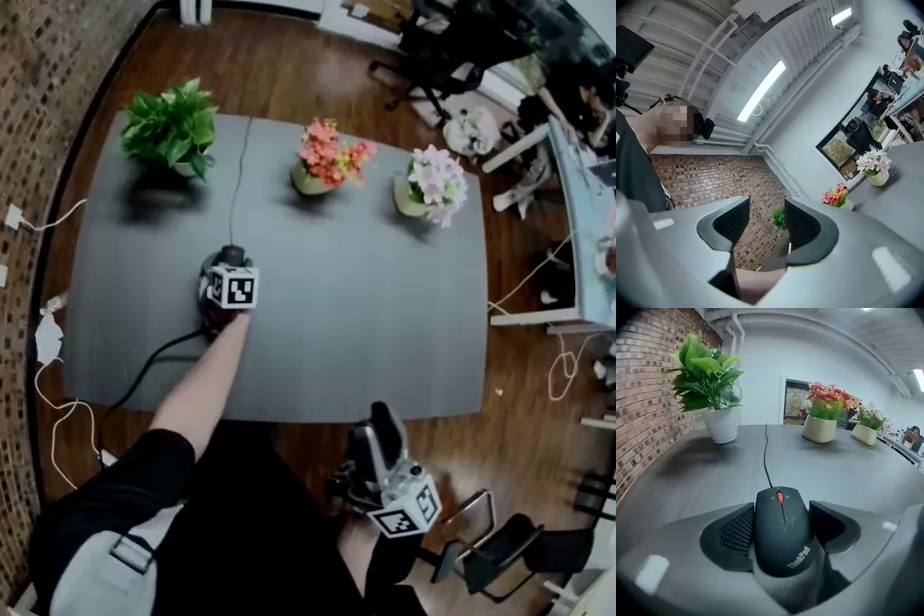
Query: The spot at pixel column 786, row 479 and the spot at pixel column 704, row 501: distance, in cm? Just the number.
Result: 15.0
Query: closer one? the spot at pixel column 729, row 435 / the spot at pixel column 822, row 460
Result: spot at pixel column 822, row 460
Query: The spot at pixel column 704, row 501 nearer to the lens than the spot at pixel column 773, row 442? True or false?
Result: true
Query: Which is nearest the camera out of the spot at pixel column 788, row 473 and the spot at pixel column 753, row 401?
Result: spot at pixel column 788, row 473
